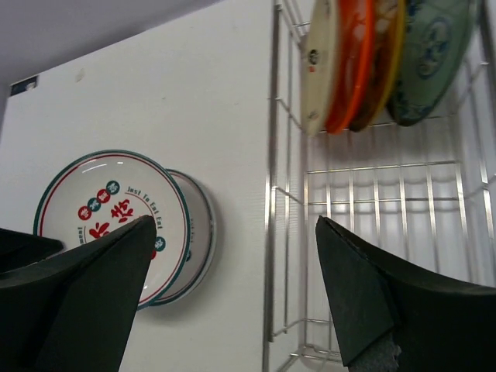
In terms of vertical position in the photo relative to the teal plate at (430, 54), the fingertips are further down.
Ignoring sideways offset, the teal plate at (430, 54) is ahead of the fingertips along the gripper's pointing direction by 8.0 inches.
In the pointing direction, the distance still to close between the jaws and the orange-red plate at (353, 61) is 6.8 inches.
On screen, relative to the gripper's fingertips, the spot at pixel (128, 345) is lower.
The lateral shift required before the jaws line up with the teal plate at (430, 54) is 7.1 inches right.
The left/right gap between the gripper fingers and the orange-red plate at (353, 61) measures 3.8 inches right.
